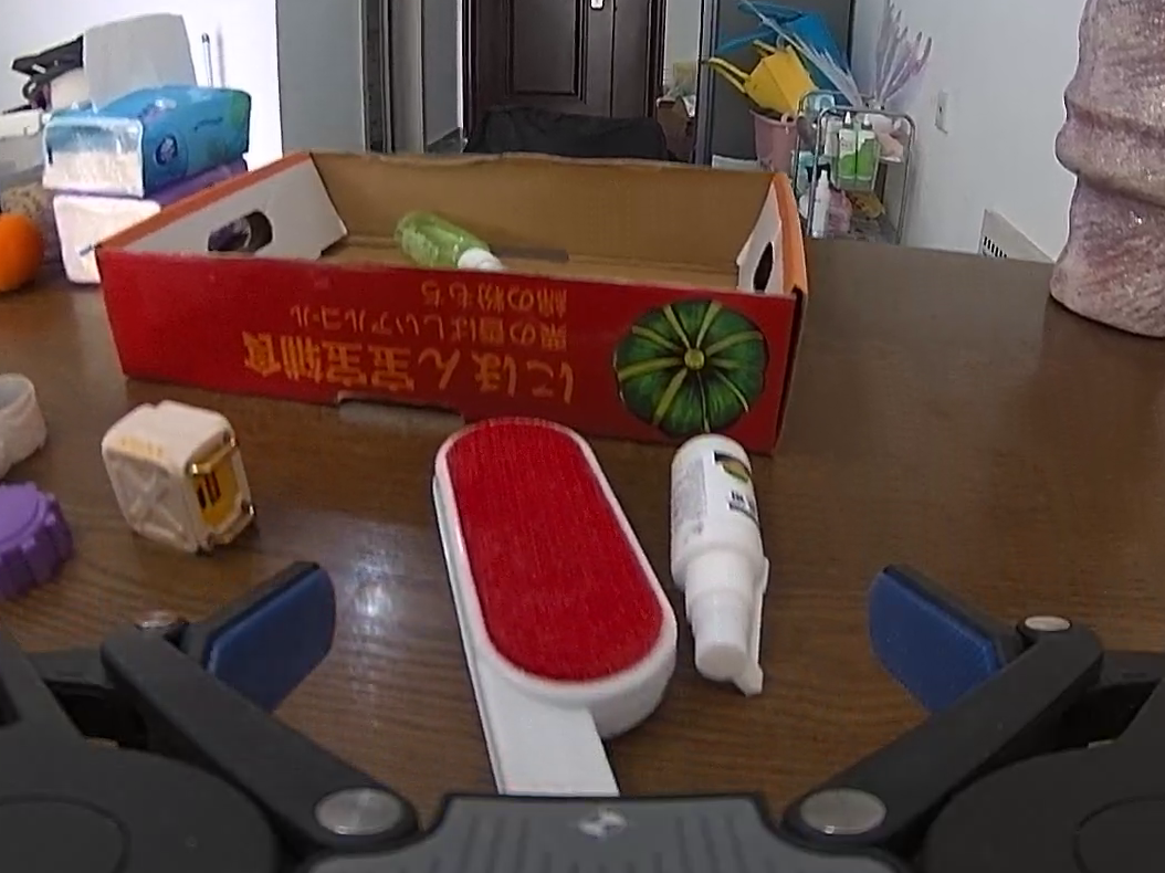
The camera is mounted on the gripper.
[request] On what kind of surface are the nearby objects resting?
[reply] They are resting on a brown tabletop with a wood grain.
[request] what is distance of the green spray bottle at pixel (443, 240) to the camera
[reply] The z-distance from the camera to the green spray bottle at pixel (443, 240) is 49.4 centimeters.
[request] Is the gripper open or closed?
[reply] It is open.
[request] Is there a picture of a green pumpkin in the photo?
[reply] Yes, a green pumpkin is pictured on the side of the box.
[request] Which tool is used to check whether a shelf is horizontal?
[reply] A spirit level
